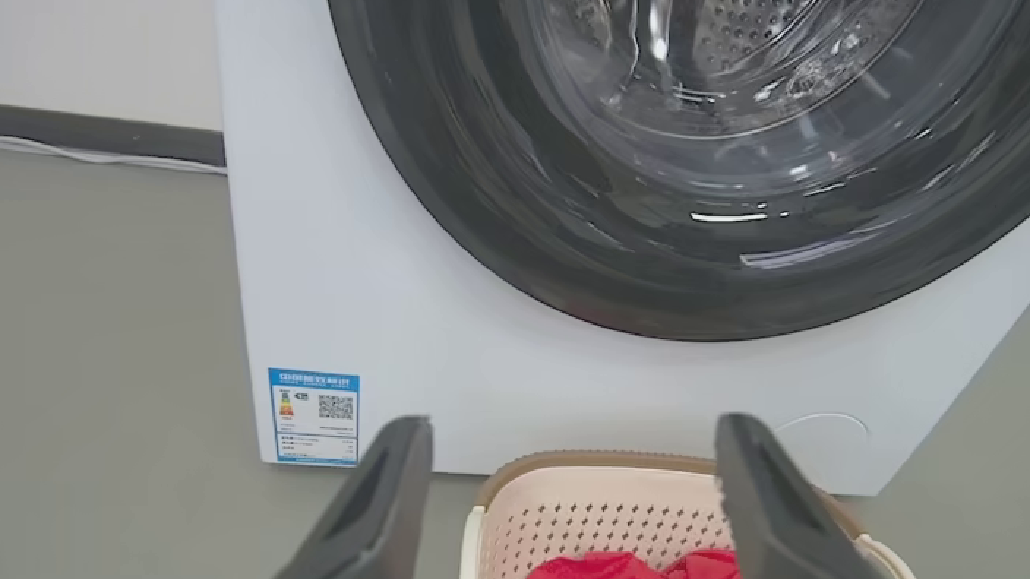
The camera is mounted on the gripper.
Drag the white washing machine seen at (701, 94) horizontally toward the nearest side edge of the frame. Which of its sides is at the front, left or right?
Right.
Which way should the white washing machine seen at (701, 94) be pushed to move it toward the nearest side edge of the photo, right or left?
Right.
